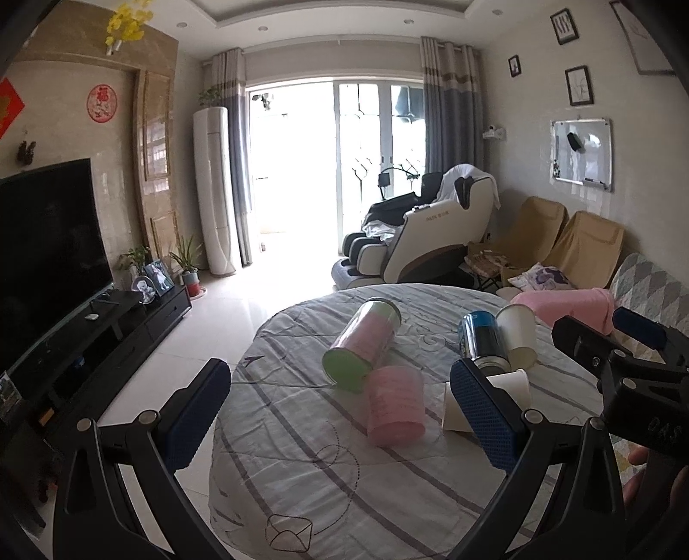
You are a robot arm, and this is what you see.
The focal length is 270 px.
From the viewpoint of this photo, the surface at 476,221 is 1.85 meters away.
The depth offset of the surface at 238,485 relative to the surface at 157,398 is -0.87 meters.
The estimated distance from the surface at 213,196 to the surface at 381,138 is 1.85 meters.
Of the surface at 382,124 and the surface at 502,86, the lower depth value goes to the surface at 502,86.
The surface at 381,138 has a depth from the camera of 2.55 meters.
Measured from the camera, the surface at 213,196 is 2.28 meters away.
